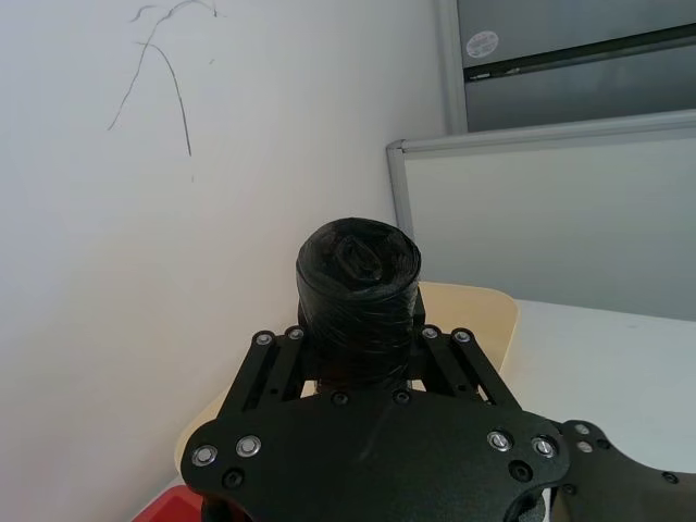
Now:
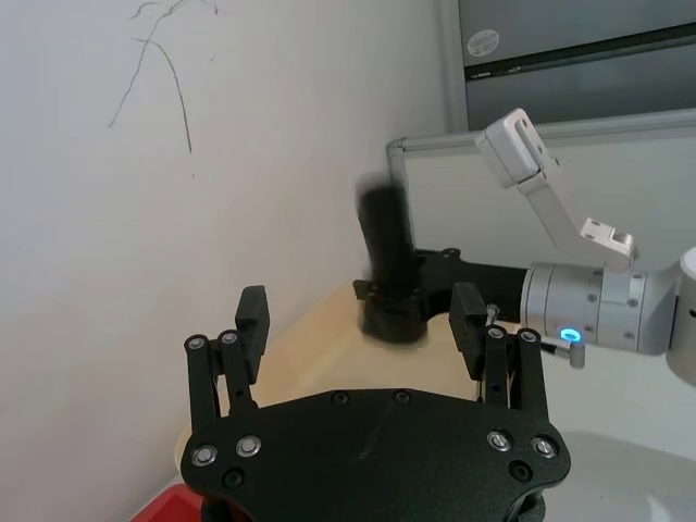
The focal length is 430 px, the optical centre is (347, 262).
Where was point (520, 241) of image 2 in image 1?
[519, 243]
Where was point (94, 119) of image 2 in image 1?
[93, 122]
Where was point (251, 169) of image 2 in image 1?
[251, 171]
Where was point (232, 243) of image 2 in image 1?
[231, 245]
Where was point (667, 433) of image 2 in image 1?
[666, 435]
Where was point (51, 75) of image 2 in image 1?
[50, 78]
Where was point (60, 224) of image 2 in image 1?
[59, 227]
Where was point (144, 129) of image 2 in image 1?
[143, 132]
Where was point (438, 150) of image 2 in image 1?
[438, 152]
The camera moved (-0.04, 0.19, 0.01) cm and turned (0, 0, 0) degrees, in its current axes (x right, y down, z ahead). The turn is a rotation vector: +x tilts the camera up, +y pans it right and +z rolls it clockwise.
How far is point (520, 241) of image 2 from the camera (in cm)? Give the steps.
Match in image 1: (519, 243)
Lens distortion: small
Without the rotation = (519, 243) rotated by (0, 0, 0) degrees = (519, 243)
Disparity in y = 243 - 241 = 2 px, too small to triangulate
Estimated depth: about 71.5 cm
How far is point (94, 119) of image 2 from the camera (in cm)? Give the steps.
Match in image 1: (93, 122)
Lens distortion: small
Without the rotation = (93, 122) rotated by (0, 0, 0) degrees = (93, 122)
Disparity in y = 122 - 119 = 3 px, too small to triangulate
Estimated depth: about 32.1 cm
